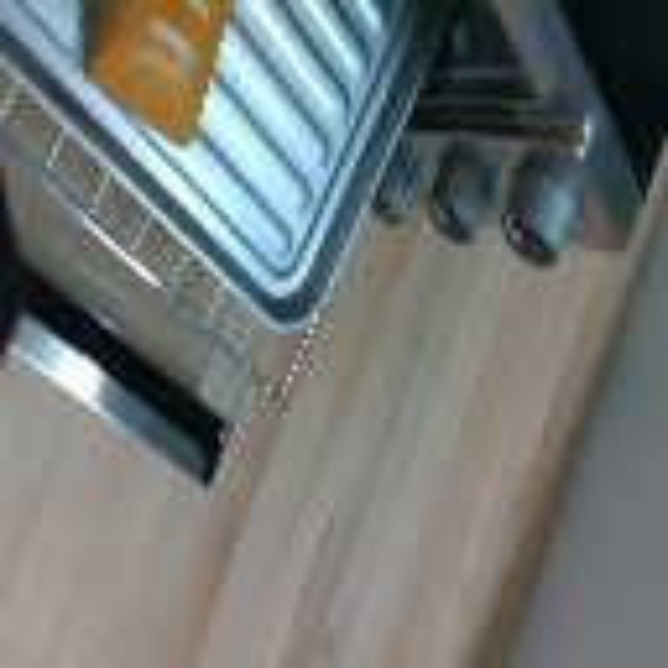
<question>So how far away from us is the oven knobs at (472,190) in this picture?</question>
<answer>36.9 cm</answer>
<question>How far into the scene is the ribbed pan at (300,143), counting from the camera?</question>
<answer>34.6 cm</answer>
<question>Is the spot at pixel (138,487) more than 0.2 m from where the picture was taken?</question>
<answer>yes</answer>
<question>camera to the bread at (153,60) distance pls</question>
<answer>27.4 cm</answer>
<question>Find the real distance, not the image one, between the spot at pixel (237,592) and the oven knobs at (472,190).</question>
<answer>27.0 cm</answer>
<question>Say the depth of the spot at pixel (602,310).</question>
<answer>66.0 cm</answer>
